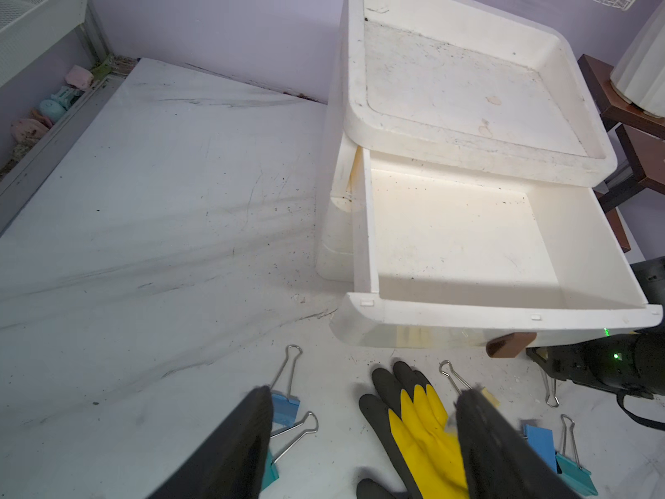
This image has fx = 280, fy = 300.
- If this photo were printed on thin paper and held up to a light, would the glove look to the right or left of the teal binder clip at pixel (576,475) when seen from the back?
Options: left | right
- right
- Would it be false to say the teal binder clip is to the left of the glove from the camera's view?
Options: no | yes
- yes
